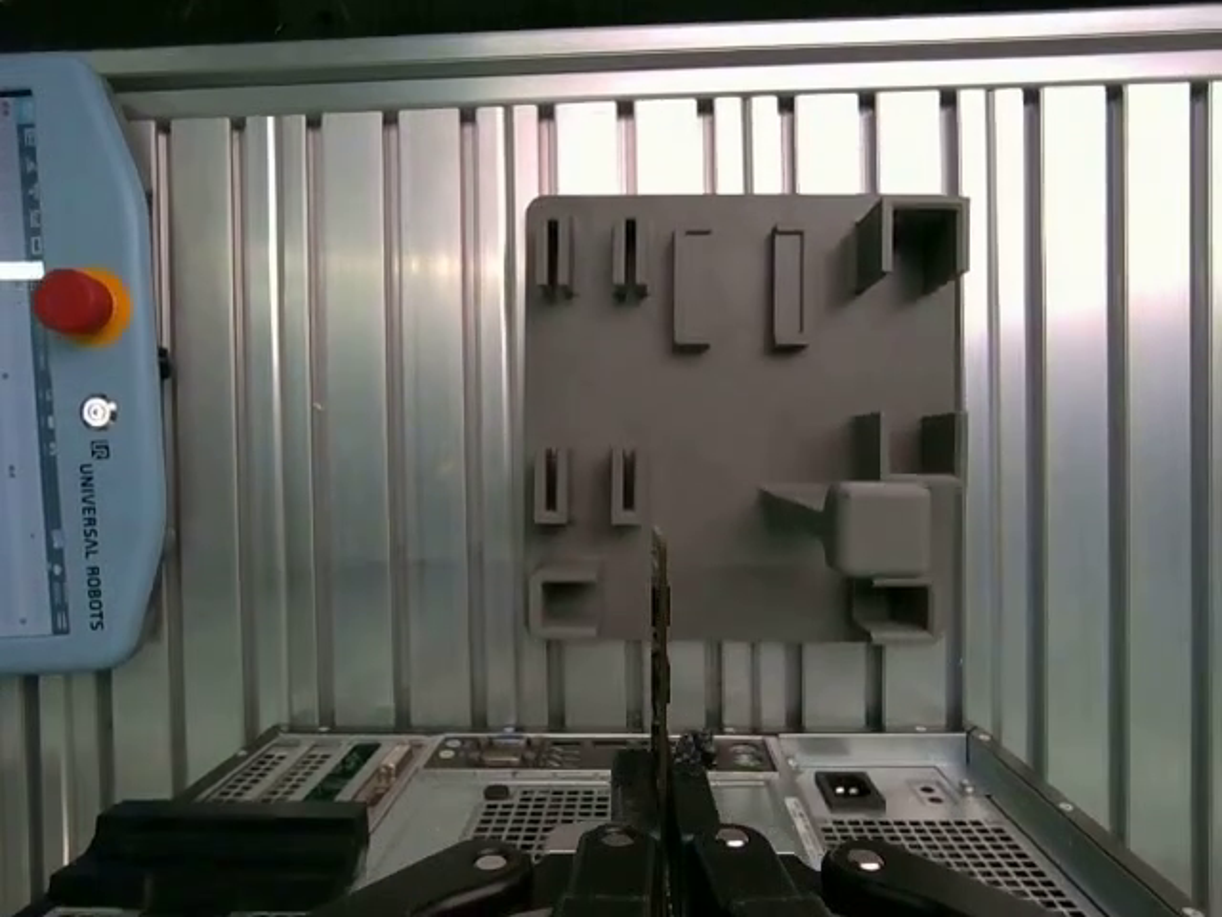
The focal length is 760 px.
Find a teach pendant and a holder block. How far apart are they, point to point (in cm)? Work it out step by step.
Teach pendant: at (67, 384), depth ≈ 35.3 cm
Holder block: at (743, 438), depth ≈ 36.7 cm
Offset in the image plane ≈ 32.1 cm
Depth offset = 36.7 - 35.3 = 1.4 cm
Total distance = √(offset in the image plane² + depth offset²) = √(32.1² + 1.4²) = 32.1 cm
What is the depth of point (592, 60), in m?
0.374
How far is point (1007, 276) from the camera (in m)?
0.366
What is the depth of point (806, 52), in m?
0.370
